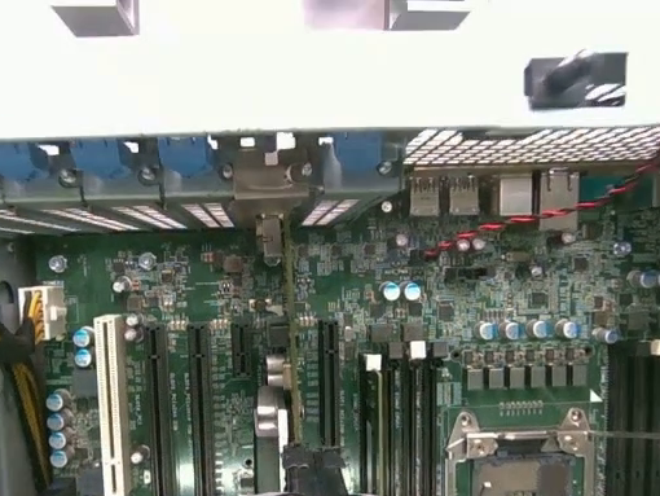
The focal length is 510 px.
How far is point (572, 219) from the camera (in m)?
0.214
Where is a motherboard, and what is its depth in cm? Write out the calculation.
Position in the image: (454, 371)
Endpoints: (47, 384), (613, 375)
Size in pixels = √((613 - 47)² + (384 - 375)²) = 566 px
Real size ≈ 27.6 cm
Distance from the camera = focal length · real size / size in pixels = 510 · 27.6 / 566 = 24.9 cm
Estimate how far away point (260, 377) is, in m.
0.244
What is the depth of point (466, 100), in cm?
9.0
